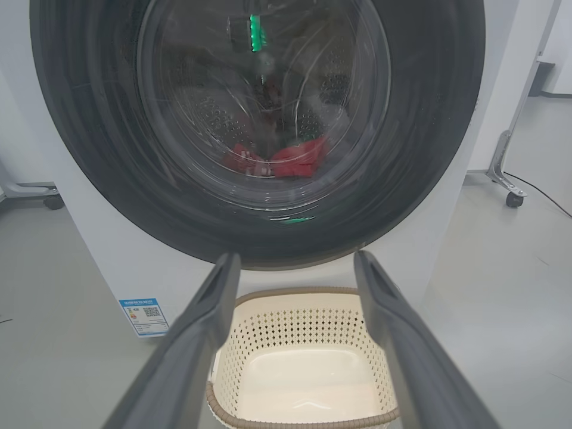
Operator: Judging by depth only, is the surface at (x=250, y=356) nearer to the viewer than the surface at (x=422, y=87)? Yes or no?
Robot: no
Operator: How much distance separates the camera from the surface at (x=229, y=230)? (Unit: centimeters)
Robot: 41.7 cm
Operator: how much farther is the surface at (x=142, y=316) compared to the surface at (x=323, y=204)
(Unit: centimeters)
Robot: 13.9 cm
Operator: Tell me the distance between the surface at (x=196, y=247) and the surface at (x=323, y=204). (Unit: centimeters)
Robot: 19.2 cm
Operator: Between the surface at (x=145, y=217) and the surface at (x=229, y=230), how far is it? (Unit: centimeters)
Robot: 11.2 cm
Operator: Tell me the distance between the surface at (x=142, y=316) and the surface at (x=422, y=87). (Unit: centimeters)
Robot: 58.9 cm
